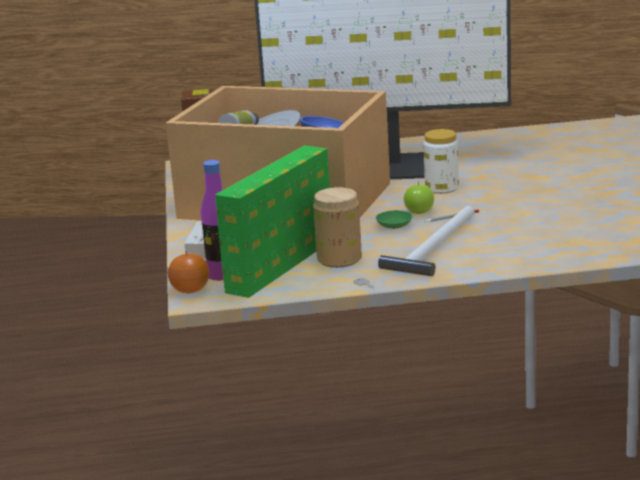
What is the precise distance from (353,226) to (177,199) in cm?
49.7

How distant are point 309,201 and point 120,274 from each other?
2.58 metres

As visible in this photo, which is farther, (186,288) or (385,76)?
(385,76)

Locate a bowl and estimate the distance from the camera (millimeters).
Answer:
(394, 218), 2703 millimeters

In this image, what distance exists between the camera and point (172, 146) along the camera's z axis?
107.82 inches

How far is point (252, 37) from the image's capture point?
17.136 feet

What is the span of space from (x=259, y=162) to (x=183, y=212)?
0.752 ft

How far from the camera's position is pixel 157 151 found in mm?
5462

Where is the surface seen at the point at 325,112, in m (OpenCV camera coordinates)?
(0.013, -0.291, 2.902)

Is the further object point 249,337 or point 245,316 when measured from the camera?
point 249,337

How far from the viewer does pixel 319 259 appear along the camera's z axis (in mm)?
2503

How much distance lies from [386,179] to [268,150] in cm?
35.5

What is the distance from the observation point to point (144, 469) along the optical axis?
3628mm

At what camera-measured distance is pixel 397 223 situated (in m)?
2.64

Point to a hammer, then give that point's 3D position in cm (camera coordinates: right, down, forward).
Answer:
(426, 248), at (20.9, 1.7, 249.6)

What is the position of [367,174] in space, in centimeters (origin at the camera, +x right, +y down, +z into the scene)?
(10.3, -14.2, 276.5)

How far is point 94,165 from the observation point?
217.42 inches

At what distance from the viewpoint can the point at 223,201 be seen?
7.647 ft

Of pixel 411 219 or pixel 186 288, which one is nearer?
pixel 186 288
